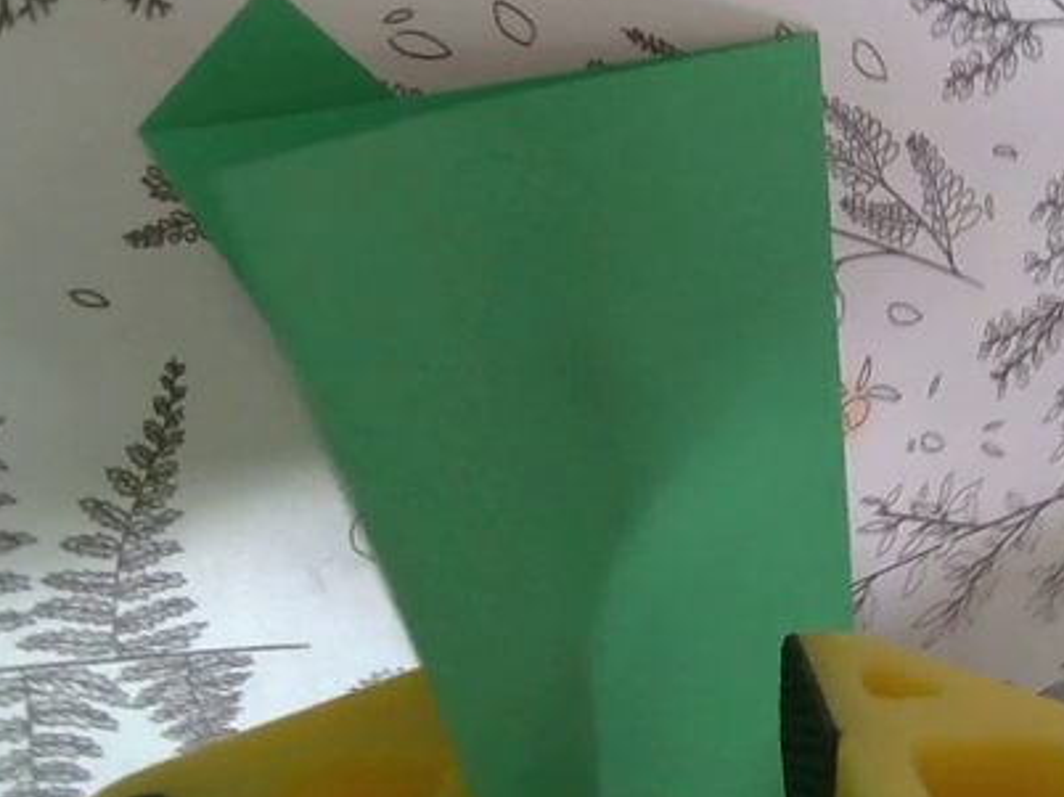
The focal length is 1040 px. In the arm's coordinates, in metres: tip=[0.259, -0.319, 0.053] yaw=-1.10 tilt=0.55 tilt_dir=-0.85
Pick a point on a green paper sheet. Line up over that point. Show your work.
Green paper sheet: at (647, 236)
Going straight down, the gripper lands at: (516, 497)
Gap right in the picture ≈ 0.011 m
Gap up in the picture ≈ 0.034 m
Picture right, in the arm's axes = (cos(yaw), sin(yaw)) = (cos(-1.10), sin(-1.10)) = (0.454, -0.891)
Picture up, in the arm's axes = (-sin(yaw), cos(yaw)) = (0.891, 0.454)
Move = gap right × picture right + gap up × picture up = 0.011 × (0.454, -0.891) + 0.034 × (0.891, 0.454) = (0.035, 0.006) m
Goal = tip + move = (0.259, -0.319) + (0.035, 0.006) = (0.294, -0.313) m
Length of the move = √(0.035² + 0.006²) = 0.036 m
Lined up to begin with (within 0.02 m)? 0.036 ≥ 0.02, so no
